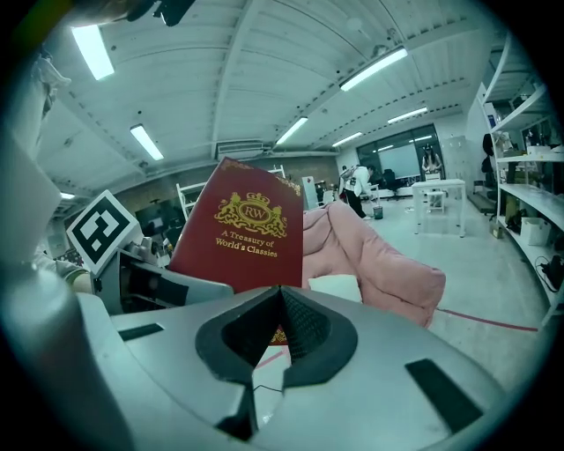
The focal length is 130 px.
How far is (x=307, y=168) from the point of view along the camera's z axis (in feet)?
15.339

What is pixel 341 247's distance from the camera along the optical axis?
69.0 centimetres

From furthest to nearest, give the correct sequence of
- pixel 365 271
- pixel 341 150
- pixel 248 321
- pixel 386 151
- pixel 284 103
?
pixel 341 150, pixel 386 151, pixel 284 103, pixel 365 271, pixel 248 321

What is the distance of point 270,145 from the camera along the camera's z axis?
3.782 m

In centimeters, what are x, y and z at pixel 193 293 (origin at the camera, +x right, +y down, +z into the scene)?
(-7.5, 5.9, 9.3)

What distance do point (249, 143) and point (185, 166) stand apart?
6.483 ft

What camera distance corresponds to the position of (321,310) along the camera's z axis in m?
0.068

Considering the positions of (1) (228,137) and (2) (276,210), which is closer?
(2) (276,210)

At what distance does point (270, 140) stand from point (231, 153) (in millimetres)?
1230

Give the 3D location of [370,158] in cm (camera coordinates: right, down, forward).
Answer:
(355.5, -264.5, 447.9)

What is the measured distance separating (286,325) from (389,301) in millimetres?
599

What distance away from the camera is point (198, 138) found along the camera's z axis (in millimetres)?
2443

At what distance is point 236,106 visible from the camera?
1.897 meters

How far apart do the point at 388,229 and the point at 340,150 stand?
435.8 centimetres

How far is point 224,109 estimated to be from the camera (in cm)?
187.5

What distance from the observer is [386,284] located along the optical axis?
0.453 meters

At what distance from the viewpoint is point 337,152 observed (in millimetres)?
4996

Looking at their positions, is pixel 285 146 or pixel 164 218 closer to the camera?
pixel 164 218

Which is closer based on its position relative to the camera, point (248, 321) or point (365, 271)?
point (248, 321)

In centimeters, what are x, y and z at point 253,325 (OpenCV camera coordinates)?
(-1.8, 6.4, 7.2)

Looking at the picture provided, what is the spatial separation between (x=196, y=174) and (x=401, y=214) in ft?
18.292

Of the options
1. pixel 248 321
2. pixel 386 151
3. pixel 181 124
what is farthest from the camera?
pixel 386 151

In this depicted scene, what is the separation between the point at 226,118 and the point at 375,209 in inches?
154.20
